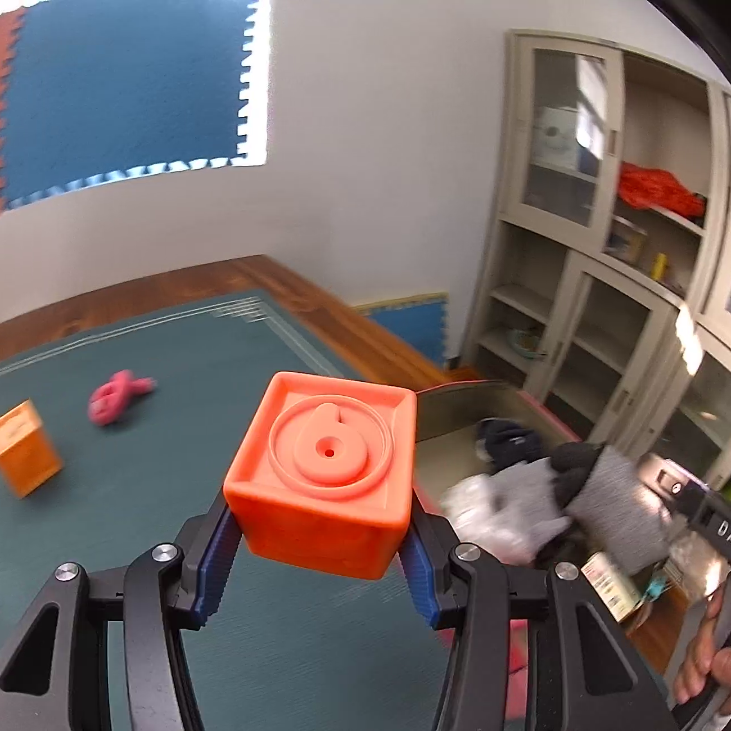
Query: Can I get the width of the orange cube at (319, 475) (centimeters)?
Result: 5.0 cm
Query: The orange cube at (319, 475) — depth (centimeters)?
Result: 9.2 cm
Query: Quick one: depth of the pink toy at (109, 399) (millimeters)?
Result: 303 mm
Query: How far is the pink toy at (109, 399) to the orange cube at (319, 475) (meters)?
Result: 0.296 m
